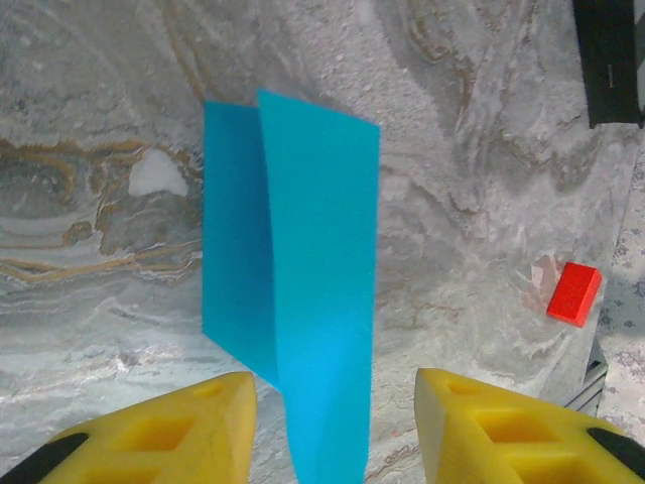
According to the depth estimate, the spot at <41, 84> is 12.2 cm from the camera.
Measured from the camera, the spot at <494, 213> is 30.9 cm away.
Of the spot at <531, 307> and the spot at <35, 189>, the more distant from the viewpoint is the spot at <531, 307>.
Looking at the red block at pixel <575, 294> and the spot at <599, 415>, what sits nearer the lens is the red block at pixel <575, 294>.
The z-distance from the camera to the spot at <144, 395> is 16.5 cm.
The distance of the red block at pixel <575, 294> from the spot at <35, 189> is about 45.7 cm.
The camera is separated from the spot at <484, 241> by 30.9 cm.
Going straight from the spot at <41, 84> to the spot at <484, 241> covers 28.6 cm.
